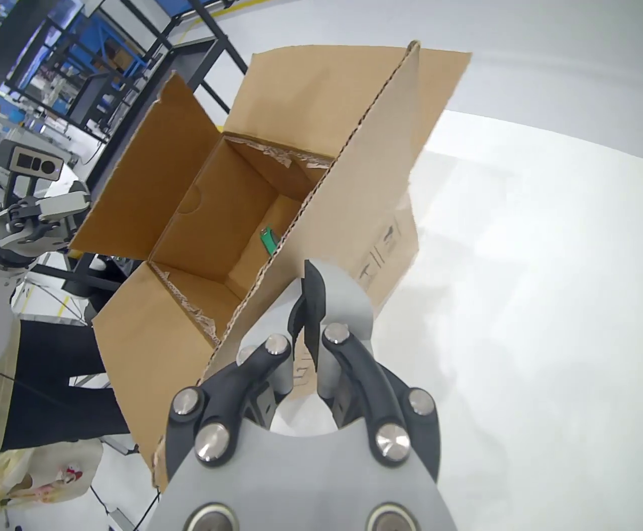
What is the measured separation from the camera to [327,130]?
0.257 m

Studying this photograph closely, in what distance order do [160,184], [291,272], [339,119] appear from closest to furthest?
[291,272], [339,119], [160,184]

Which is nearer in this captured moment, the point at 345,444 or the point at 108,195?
the point at 345,444

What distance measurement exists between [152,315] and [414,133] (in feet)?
1.168

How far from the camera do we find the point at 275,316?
9.8 centimetres

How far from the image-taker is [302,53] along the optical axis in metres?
0.288

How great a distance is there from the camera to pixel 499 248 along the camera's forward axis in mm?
298

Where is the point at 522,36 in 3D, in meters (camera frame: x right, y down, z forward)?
(1.034, -1.128, 1.012)

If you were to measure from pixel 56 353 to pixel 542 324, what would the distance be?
93.7cm

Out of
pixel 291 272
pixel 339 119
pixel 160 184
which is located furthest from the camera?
pixel 160 184

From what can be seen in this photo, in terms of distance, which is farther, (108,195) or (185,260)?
(185,260)

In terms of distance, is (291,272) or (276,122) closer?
(291,272)

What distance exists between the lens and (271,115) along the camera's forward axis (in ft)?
1.008

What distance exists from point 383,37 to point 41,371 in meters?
2.172

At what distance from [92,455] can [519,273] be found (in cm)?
124.5

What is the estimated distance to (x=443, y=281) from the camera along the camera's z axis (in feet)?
1.047

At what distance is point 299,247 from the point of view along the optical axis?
0.116 metres

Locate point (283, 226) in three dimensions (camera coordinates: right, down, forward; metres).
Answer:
(-0.055, -0.074, 0.459)

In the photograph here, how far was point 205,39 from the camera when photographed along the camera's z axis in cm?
64.8

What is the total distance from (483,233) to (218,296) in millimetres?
401

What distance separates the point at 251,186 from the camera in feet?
1.448

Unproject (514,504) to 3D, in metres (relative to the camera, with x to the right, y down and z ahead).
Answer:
(0.212, 0.245, 0.224)

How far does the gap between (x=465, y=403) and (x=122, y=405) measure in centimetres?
38.3
